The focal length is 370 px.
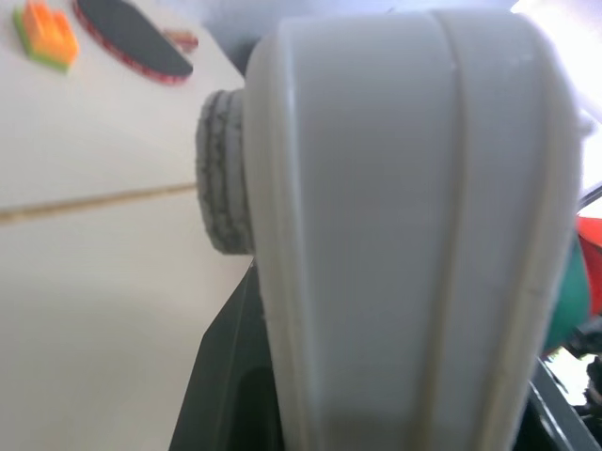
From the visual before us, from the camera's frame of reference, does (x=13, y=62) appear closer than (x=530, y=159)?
No

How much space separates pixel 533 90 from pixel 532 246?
2.1cm

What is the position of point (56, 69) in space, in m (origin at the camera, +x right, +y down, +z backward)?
(-0.189, -0.122, -0.284)

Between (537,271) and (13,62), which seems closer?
(537,271)

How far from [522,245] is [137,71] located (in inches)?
15.69

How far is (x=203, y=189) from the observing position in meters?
0.055

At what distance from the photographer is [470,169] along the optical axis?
4.8 cm

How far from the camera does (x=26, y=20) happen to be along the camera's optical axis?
281 mm

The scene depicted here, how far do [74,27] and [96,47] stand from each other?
22 mm

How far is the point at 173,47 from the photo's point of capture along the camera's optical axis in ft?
1.440

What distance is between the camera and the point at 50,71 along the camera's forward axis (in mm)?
279

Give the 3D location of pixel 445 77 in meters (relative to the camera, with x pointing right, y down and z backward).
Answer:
(0.019, -0.020, -0.048)

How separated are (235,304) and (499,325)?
0.044m

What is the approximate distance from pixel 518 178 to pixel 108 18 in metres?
0.443

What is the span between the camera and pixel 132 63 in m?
0.362

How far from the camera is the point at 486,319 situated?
0.176 ft

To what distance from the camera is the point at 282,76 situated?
0.160ft

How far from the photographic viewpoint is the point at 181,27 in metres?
0.485

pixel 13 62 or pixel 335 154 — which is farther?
pixel 13 62

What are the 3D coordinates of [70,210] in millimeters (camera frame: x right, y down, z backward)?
(-147, -10, -234)

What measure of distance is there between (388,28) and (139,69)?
0.382 meters
